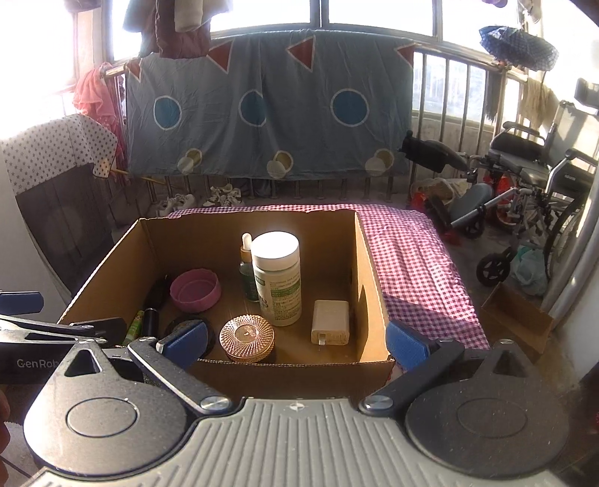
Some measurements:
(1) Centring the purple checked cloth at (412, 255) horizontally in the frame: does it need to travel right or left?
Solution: Left
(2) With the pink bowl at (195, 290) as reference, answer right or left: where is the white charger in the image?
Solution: Right
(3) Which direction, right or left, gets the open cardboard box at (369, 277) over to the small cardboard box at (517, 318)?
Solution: Right
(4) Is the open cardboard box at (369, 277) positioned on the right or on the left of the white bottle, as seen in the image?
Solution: Right
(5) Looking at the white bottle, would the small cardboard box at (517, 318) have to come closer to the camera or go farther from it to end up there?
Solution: Closer
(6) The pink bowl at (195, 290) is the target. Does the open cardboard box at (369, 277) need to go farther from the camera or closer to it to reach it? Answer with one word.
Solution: Farther
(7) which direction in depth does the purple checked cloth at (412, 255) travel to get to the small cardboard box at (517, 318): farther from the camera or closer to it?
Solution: Farther
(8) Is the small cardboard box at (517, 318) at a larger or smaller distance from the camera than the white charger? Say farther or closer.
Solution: Farther
